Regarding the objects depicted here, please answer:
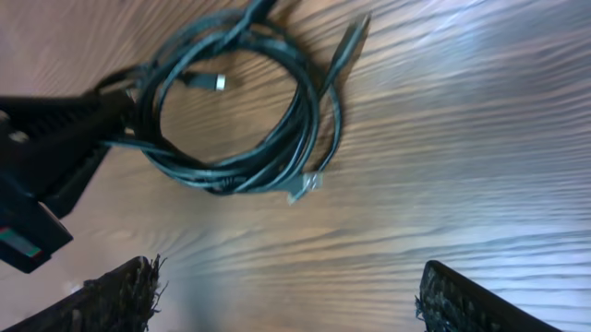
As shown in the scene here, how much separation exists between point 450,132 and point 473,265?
0.088 m

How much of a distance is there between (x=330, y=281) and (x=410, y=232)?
0.094m

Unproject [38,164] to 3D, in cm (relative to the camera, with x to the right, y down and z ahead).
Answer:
(-12.2, 0.0, 14.2)

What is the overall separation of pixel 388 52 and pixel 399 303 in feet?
0.607

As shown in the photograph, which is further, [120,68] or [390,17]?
[120,68]

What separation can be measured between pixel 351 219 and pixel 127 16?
286 mm

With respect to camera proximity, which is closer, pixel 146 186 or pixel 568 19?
pixel 568 19

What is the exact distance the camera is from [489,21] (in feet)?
0.477

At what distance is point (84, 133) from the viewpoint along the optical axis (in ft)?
0.528

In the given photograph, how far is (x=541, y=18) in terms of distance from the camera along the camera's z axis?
135 millimetres

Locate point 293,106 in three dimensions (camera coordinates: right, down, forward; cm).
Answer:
(0.0, -4.1, 21.3)

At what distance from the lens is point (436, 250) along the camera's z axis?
0.200 metres

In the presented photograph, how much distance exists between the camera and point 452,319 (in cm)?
7.9

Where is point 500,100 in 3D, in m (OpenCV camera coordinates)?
(0.108, -0.033, 0.154)

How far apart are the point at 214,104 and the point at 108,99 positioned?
0.310 ft

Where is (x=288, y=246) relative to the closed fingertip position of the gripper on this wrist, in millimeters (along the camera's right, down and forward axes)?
(-4, 41, 182)

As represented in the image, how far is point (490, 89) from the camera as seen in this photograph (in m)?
0.154

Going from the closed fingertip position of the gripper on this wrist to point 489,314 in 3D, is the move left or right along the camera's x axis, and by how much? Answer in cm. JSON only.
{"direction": "right", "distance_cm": 4.3}

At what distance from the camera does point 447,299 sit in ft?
0.264

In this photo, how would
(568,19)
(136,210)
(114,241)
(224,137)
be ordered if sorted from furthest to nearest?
(114,241), (136,210), (224,137), (568,19)

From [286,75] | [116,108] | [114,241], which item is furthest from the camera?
[114,241]

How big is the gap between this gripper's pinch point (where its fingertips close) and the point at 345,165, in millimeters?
132

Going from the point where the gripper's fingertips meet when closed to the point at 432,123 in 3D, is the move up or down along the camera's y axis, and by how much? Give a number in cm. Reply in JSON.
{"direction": "up", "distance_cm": 5.9}

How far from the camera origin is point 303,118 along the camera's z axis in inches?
8.16

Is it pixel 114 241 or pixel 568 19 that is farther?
pixel 114 241

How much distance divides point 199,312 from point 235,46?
0.374 metres

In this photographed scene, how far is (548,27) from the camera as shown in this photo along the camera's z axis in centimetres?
13.5
